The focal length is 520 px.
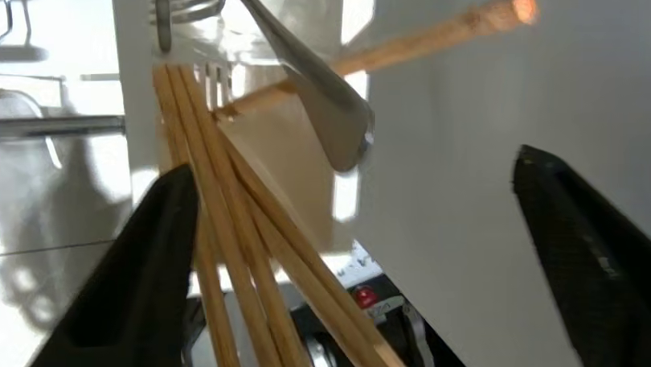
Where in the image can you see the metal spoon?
(311, 96)

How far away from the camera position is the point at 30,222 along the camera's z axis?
2.355ft

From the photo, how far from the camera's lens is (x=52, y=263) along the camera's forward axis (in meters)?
0.75

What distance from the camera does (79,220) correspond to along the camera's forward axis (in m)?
0.74

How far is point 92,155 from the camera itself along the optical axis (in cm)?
72.0

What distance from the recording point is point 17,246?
723 mm

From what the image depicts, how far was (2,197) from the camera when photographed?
0.69 metres

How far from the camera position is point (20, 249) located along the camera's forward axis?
72.7 centimetres

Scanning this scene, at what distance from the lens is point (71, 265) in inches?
29.76

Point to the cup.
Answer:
(134, 11)
